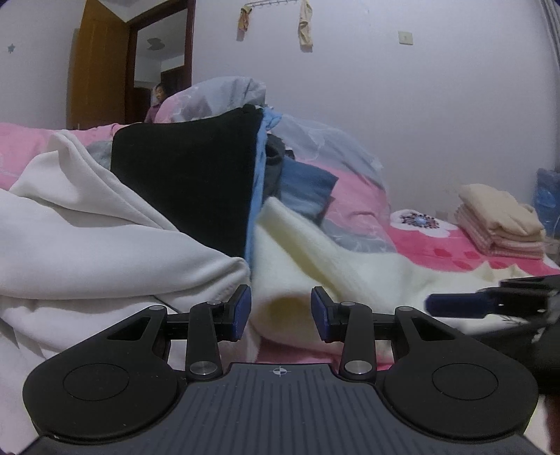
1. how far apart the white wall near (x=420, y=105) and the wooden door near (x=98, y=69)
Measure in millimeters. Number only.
2307
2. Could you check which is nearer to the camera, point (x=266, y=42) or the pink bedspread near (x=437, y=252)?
pink bedspread near (x=437, y=252)
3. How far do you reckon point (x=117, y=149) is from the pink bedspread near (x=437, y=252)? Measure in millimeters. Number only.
666
